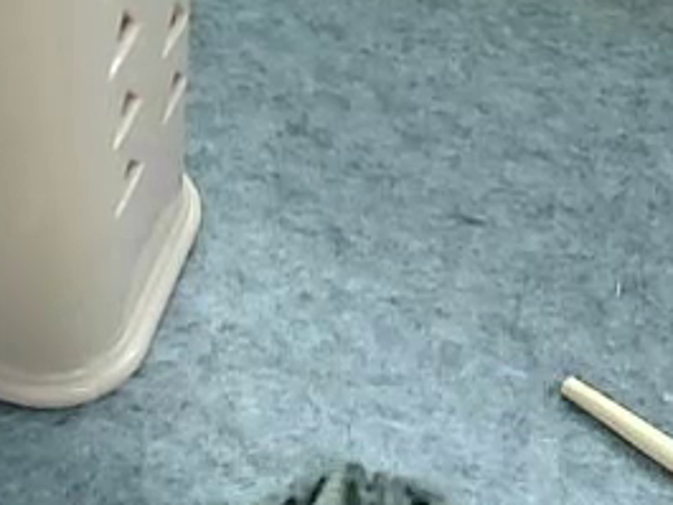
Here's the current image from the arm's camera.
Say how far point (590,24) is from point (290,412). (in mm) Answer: 171mm
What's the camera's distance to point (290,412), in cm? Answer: 23cm
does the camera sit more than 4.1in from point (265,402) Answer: yes
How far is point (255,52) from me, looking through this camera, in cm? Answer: 31cm
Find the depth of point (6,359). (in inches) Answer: 9in
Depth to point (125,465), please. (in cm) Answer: 22cm
